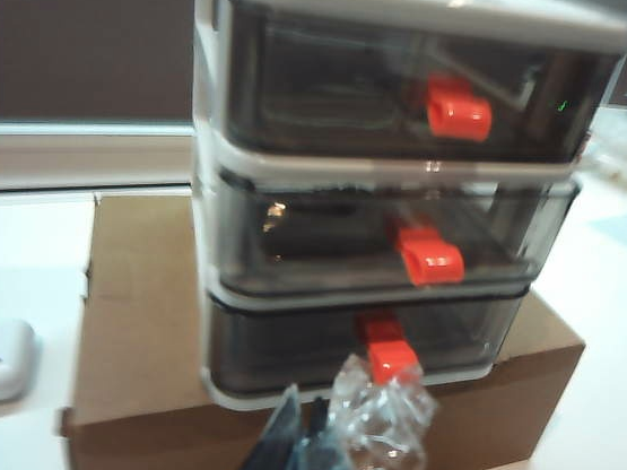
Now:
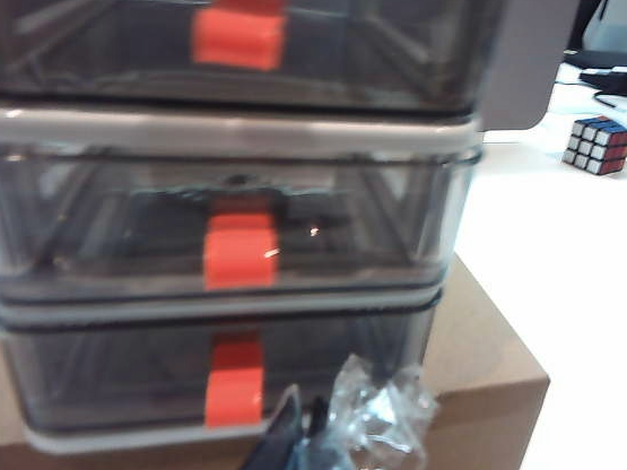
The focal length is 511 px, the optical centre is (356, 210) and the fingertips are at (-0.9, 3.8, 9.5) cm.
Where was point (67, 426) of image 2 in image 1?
[255, 388]
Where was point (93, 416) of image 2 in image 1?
[272, 380]
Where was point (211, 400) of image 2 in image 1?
[372, 364]
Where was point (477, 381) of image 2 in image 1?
[533, 348]
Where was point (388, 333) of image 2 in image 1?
[473, 315]
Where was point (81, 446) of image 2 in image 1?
[261, 405]
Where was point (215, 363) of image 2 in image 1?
[370, 337]
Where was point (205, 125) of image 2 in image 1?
[412, 171]
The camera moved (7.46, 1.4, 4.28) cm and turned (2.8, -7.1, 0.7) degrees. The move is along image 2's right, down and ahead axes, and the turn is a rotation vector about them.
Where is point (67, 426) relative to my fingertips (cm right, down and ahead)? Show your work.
In image 1: (255, 388)
Lens distortion: small
With the camera's turn undone = (255, 388) rotated by (-2.8, 7.1, -0.7) degrees = (321, 414)
Parallax in x = 321 - 67 = 254 px
Pixels from centre = 321 - 356 = -35 px
Depth = (focal length * move right - pixels from centre * move ahead) / parallax = (511 * 7.46 - (-35) * 4.28) / 254 = (3812.06 - (-149.8)) / 254 = 3961.86 / 254 = 15.6 cm
Right of the camera = (x - centre x) * depth / focal length = (67 - 356) * 15.6 / 511 = -8.8 cm
Down from the camera = (y - centre y) * depth / focal length = (426 - 210) * 15.6 / 511 = 6.6 cm
From the fingertips = (right, down, depth) - fingertips = (-8.8, 6.6, 15.6) - (-0.9, 3.8, 9.5) = (-7.9, 2.8, 6.1) cm
Would the fingertips close on that exact spot? no
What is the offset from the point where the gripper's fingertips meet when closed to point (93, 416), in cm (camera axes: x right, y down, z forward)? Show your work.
In image 1: (272, 380)
Lens distortion: small
With the camera's turn undone = (272, 380) rotated by (-2.8, 7.1, -0.7) degrees = (337, 407)
Parallax in x = 337 - 93 = 244 px
Pixels from centre = 337 - 356 = -19 px
Depth = (focal length * move right - pixels from centre * move ahead) / parallax = (511 * 7.46 - (-19) * 4.28) / 244 = (3812.06 - (-81.32)) / 244 = 3893.38 / 244 = 16.0 cm
Right of the camera = (x - centre x) * depth / focal length = (93 - 356) * 16.0 / 511 = -8.2 cm
Down from the camera = (y - centre y) * depth / focal length = (416 - 210) * 16.0 / 511 = 6.5 cm
From the fingertips = (right, down, depth) - fingertips = (-8.2, 6.5, 16.0) - (-0.9, 3.8, 9.5) = (-7.3, 2.7, 6.5) cm
Would the fingertips close on that exact spot? no
